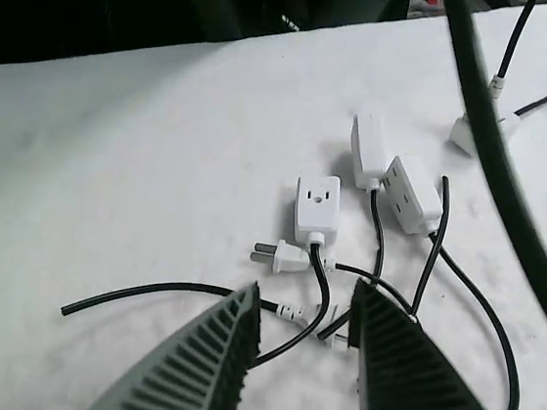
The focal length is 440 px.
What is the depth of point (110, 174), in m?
0.286
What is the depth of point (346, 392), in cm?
22.0
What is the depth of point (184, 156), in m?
0.294
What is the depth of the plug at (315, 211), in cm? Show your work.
Physical size ~ 2.6 cm
Opposite edges: (295, 211), (338, 211)
Apparent size = 338 - 295 = 43 px
Distance from the camera = focal length * physical size / apparent size = 440 * 2.6 / 43 = 26.6 cm
